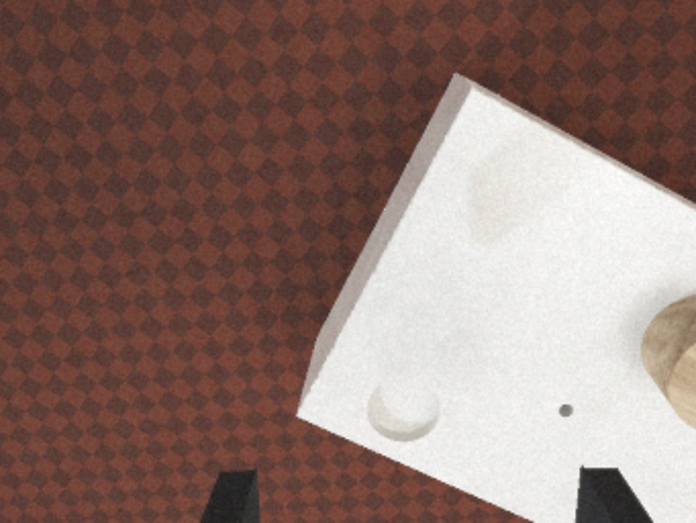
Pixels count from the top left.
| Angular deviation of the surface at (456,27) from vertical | 90 deg |
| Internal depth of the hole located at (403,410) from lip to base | 0.6 cm |
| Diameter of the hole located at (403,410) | 2.3 cm |
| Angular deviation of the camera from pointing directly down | 19 deg |
